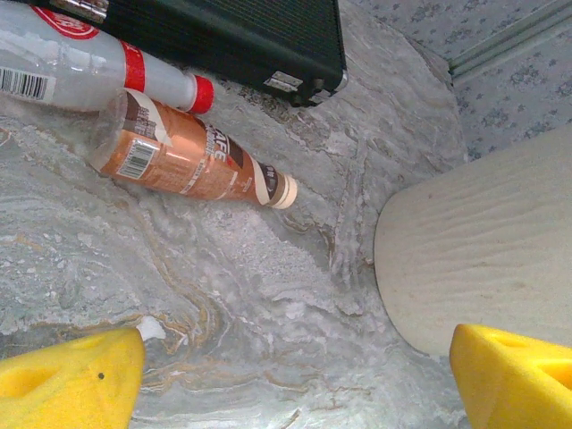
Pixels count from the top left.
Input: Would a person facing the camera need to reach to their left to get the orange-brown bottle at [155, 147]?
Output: no
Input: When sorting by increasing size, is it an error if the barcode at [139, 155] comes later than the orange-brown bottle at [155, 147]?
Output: yes
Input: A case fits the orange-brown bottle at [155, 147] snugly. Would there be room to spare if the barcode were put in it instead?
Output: yes
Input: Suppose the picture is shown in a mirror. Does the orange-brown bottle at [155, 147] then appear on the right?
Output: yes
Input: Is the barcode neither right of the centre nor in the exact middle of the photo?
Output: yes
